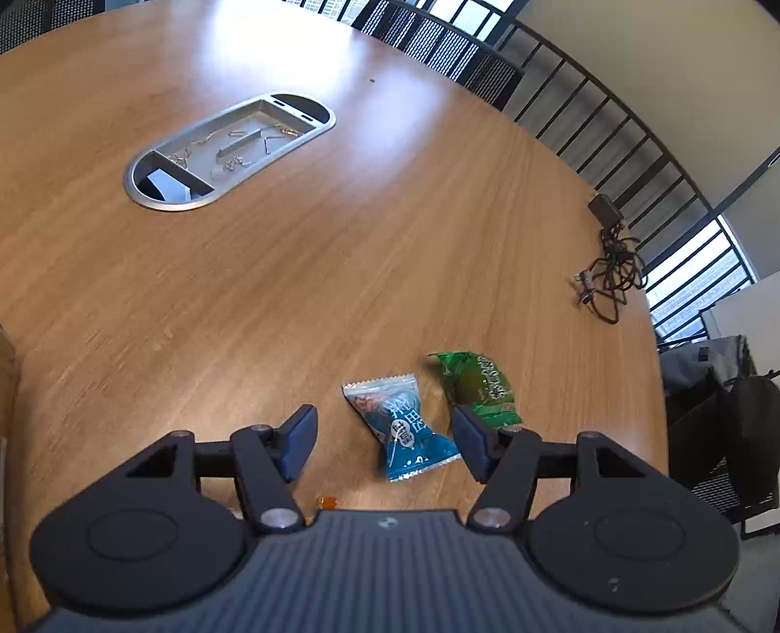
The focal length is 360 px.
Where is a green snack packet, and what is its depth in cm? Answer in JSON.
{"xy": [475, 383], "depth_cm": 21.6}
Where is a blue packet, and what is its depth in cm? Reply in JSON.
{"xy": [388, 403], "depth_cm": 19.0}
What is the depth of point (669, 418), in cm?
44.1
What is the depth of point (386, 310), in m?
0.25
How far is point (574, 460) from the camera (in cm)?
8.6
